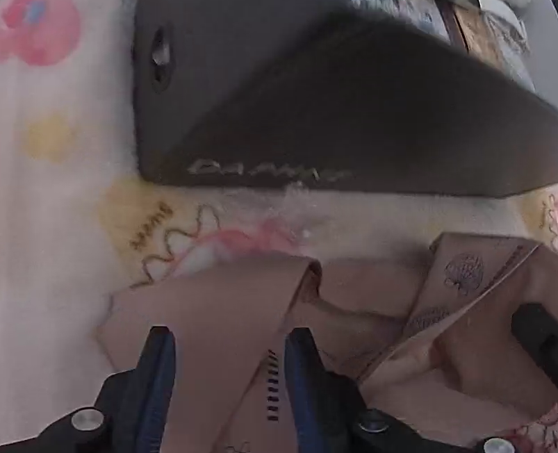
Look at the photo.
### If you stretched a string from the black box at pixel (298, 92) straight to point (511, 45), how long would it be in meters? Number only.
0.259

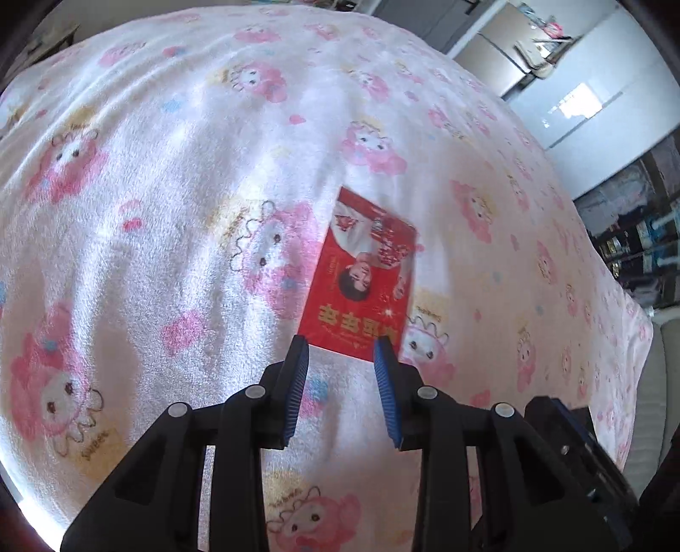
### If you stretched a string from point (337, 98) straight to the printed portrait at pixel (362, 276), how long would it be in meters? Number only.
0.231

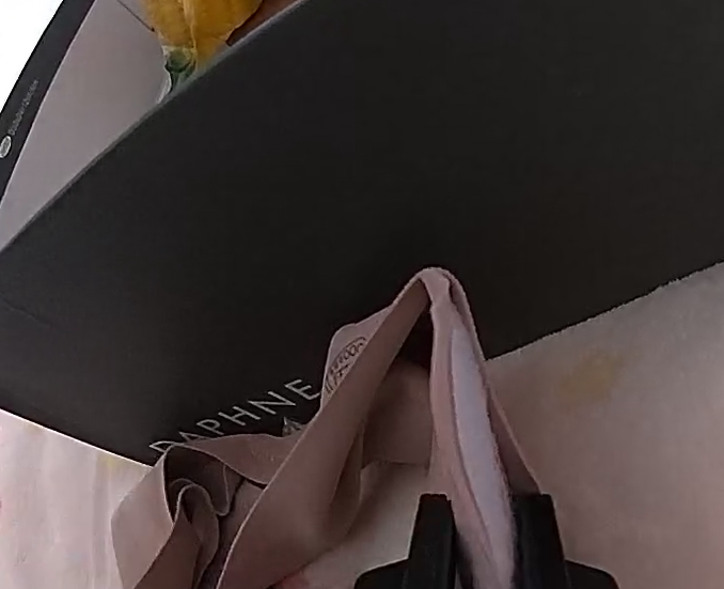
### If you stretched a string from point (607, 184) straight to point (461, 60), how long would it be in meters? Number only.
0.041

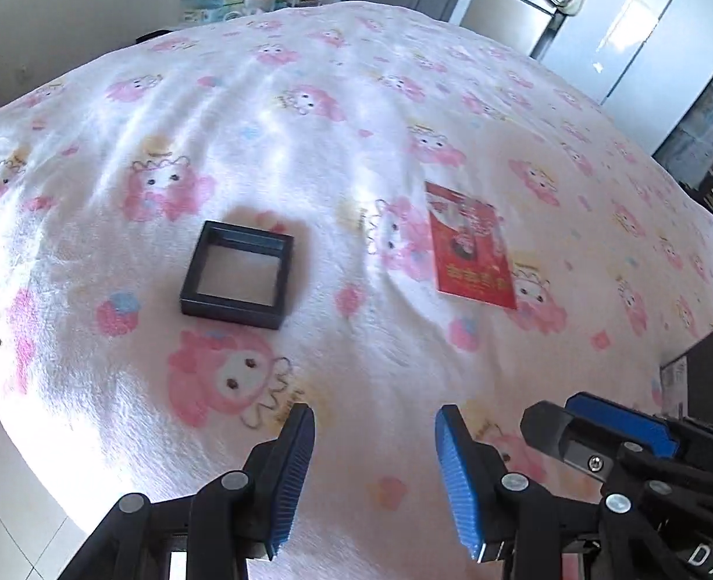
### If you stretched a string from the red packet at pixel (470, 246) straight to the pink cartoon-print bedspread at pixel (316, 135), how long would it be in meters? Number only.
0.197

